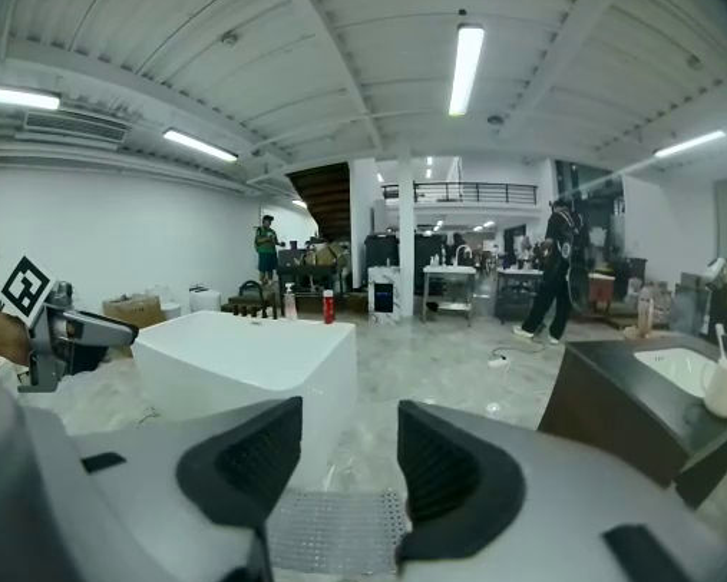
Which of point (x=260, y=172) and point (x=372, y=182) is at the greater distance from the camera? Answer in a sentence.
Point (x=372, y=182), it's more distant.

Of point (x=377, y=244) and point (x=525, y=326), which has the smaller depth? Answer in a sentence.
It looks like point (x=525, y=326) is nearer.

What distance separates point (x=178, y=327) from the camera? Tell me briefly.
Around 1.22 m.

